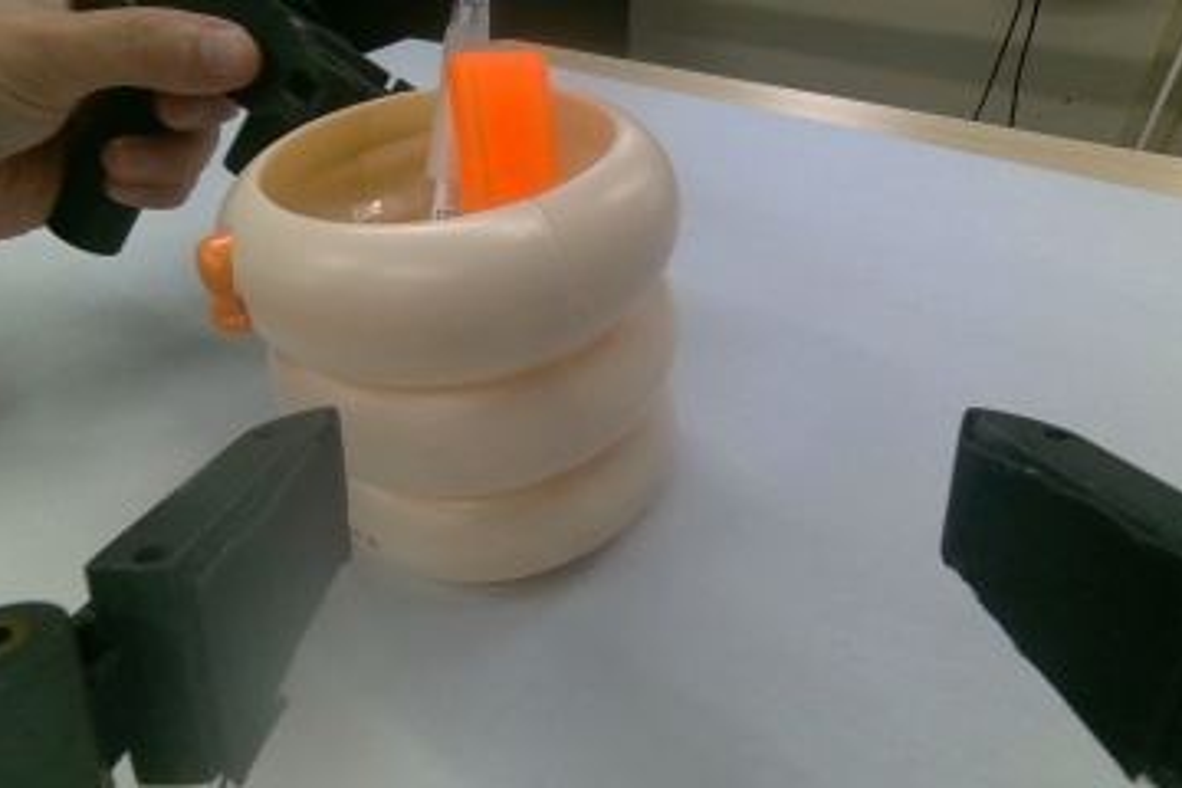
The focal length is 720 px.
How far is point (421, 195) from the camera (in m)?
0.202
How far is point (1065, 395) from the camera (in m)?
0.220
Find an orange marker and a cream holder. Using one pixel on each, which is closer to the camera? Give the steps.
Orange marker: pixel (500, 90), depth: about 16.2 cm
Cream holder: pixel (477, 326), depth: about 12.8 cm
Comparison: 12.8 < 16.2
Closer: cream holder
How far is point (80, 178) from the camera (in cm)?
23.4
